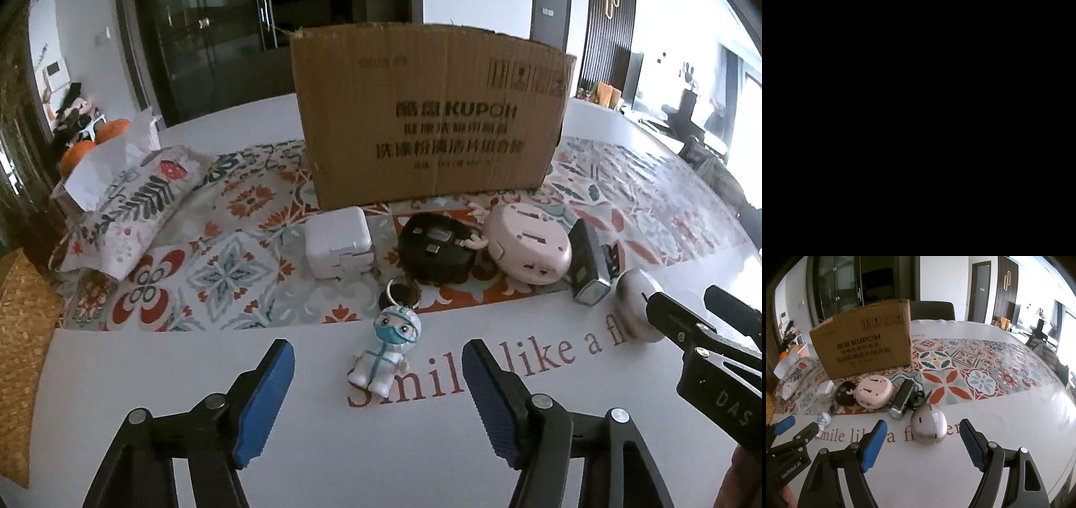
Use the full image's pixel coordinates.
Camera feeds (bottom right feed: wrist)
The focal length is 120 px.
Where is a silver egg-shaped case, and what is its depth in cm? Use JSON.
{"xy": [928, 424], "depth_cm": 15.2}
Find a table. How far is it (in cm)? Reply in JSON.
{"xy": [1008, 430], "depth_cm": 16.5}
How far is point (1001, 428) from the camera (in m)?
0.170
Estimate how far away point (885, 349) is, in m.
0.235
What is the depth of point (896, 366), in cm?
27.7
